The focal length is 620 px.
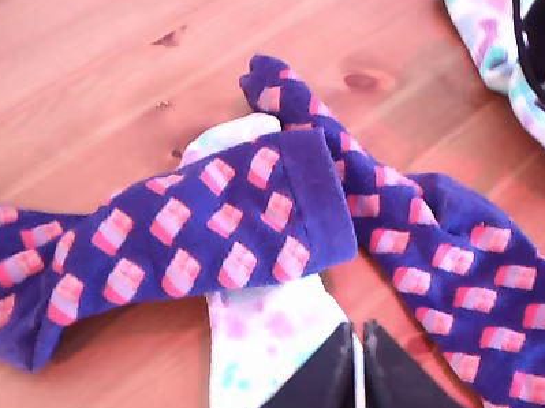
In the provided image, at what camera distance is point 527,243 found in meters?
0.344

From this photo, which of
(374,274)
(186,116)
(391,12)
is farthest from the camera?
(391,12)

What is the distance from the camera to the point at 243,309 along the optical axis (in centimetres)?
31.0

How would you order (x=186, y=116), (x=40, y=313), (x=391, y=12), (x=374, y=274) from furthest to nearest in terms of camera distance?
(x=391, y=12)
(x=186, y=116)
(x=374, y=274)
(x=40, y=313)

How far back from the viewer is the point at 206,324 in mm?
338

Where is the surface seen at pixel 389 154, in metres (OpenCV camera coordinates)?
(0.075, -0.032, 0.391)

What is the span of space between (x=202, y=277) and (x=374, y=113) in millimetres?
174

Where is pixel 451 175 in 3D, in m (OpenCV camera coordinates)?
(0.113, -0.018, 0.382)

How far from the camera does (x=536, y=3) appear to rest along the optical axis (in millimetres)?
345

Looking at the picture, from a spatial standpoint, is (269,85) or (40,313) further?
(269,85)

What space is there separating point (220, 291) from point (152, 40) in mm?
212

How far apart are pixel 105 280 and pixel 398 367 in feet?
0.730

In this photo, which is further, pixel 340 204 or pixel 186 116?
pixel 186 116

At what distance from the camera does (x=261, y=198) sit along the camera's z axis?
322mm

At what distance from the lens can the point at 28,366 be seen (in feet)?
1.040

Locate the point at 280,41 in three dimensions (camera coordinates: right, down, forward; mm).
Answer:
(6, -115, 441)

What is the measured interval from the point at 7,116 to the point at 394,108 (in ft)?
0.811

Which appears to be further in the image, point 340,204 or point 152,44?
point 152,44

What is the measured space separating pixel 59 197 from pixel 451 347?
241 mm

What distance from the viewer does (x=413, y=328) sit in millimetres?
334

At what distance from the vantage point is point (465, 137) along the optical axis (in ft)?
1.301

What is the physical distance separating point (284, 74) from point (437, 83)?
122 millimetres

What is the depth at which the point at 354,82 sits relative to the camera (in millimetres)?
422
